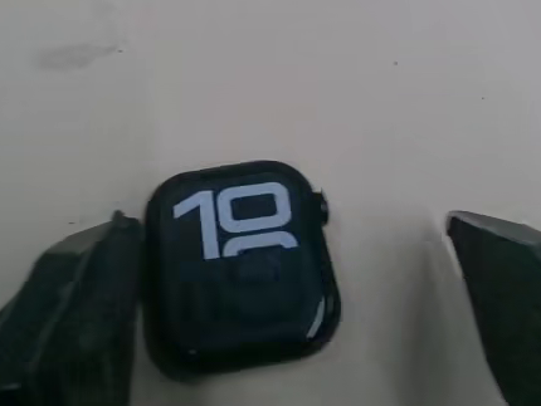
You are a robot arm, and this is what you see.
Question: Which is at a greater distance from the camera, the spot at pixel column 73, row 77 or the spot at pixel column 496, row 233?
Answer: The spot at pixel column 73, row 77.

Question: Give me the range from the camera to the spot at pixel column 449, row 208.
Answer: ~0.111 metres.

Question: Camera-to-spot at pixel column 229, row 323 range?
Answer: ~0.090 metres.

